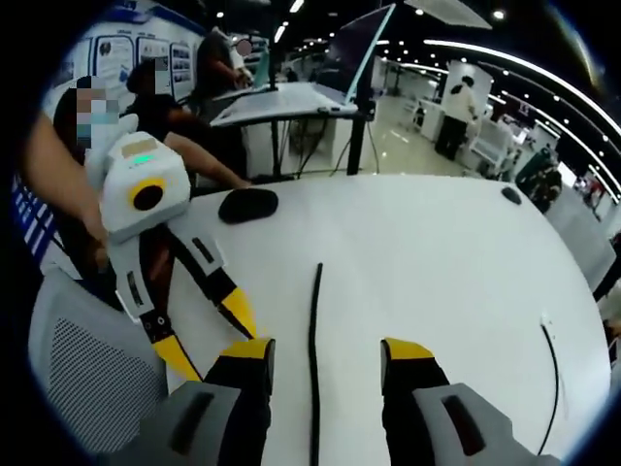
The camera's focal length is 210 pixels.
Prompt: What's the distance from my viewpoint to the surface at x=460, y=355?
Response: 17.8cm.

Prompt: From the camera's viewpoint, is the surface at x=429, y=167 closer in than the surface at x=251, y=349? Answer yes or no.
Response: No.

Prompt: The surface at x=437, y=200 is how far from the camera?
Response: 39.4cm.

